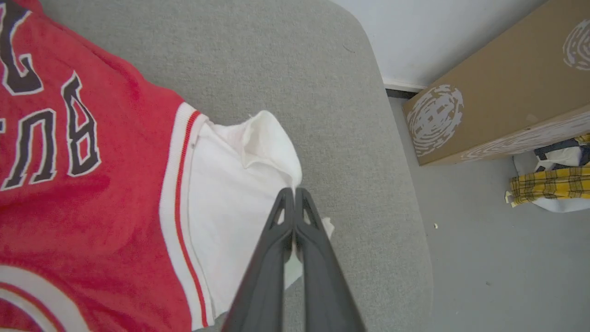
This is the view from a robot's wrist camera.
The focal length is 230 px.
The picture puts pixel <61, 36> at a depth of 16.6 cm.
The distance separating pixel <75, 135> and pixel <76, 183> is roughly 3.5 cm.
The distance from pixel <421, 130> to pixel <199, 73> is 72.6 cm.
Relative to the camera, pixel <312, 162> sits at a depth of 23.1 cm.
